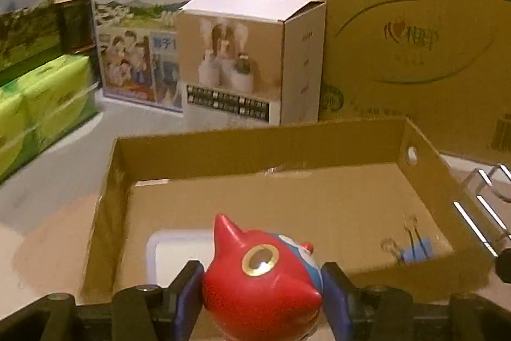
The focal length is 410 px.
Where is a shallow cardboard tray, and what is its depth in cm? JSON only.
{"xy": [429, 158], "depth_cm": 41.4}
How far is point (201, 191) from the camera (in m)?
0.44
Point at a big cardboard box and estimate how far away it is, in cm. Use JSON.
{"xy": [426, 5], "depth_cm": 42.3}
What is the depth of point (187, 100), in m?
0.48
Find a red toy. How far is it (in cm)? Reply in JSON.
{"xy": [260, 290], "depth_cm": 12.5}
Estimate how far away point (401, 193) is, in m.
0.45
